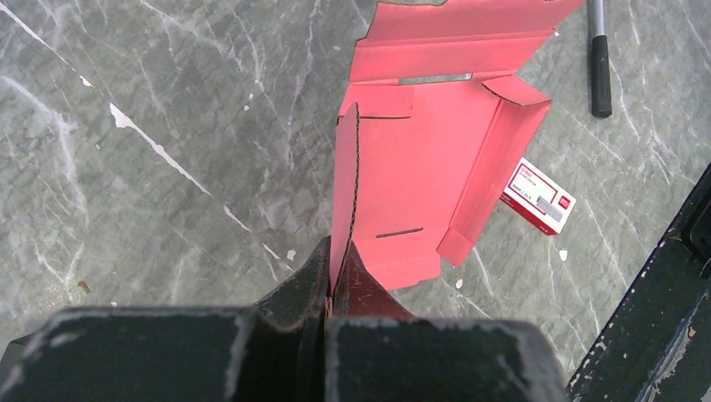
Q1. depth from camera for the spot at pixel column 296, row 249
Answer in a sentence.
A1. The distance between the lens and the spot at pixel column 296, row 249 is 28.4 cm.

Q2. depth from camera for the spot at pixel column 307, row 244
Answer in a sentence.
A2. The distance between the lens and the spot at pixel column 307, row 244 is 28.6 cm.

Q3. depth from camera for the spot at pixel column 220, row 32
Answer in a sentence.
A3. The distance between the lens and the spot at pixel column 220, row 32 is 29.3 cm.

Q4. depth from camera for the spot at pixel column 199, row 39
Answer in a sentence.
A4. The distance between the lens and the spot at pixel column 199, row 39 is 28.9 cm.

Q5. depth from camera for the spot at pixel column 405, row 203
Answer in a sentence.
A5. The distance between the lens and the spot at pixel column 405, row 203 is 20.7 cm.

Q6. depth from camera for the spot at pixel column 155, row 220
Answer in a sentence.
A6. The distance between the lens and the spot at pixel column 155, row 220 is 26.6 cm.

